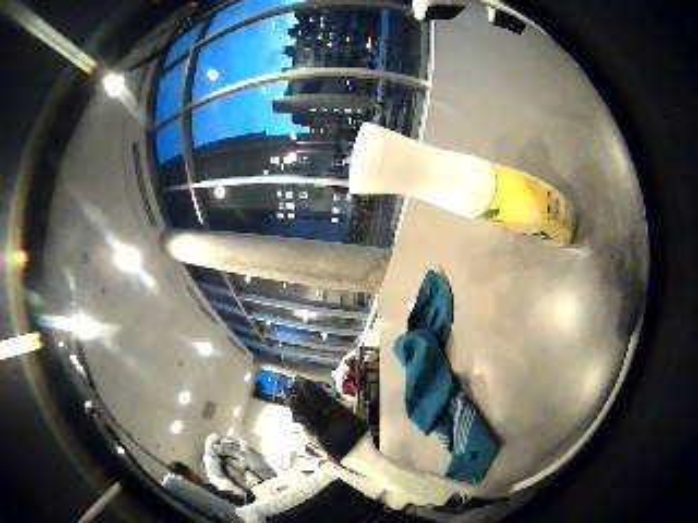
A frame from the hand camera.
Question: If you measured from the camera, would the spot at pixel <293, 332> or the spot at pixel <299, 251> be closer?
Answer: the spot at pixel <299, 251>

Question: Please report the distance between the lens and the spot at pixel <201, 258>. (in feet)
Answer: approximately 6.2 ft

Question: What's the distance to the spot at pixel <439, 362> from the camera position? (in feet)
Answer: approximately 1.0 ft

